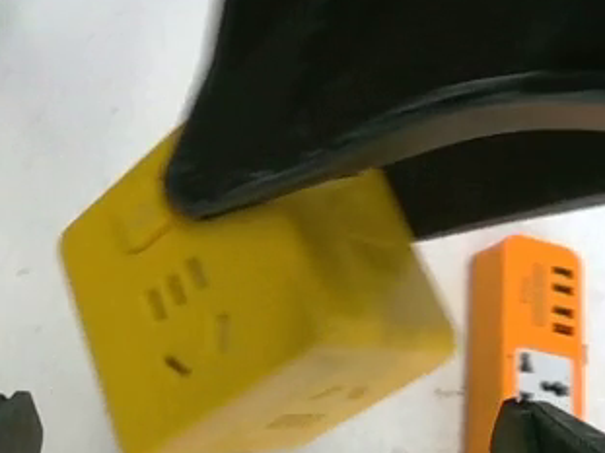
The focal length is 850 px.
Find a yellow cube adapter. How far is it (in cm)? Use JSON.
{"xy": [259, 312], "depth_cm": 15.9}
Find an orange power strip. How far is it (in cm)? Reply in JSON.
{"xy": [524, 362], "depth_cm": 41.4}
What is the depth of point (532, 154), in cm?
18.3
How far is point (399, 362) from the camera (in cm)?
18.1
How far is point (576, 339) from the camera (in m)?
0.431
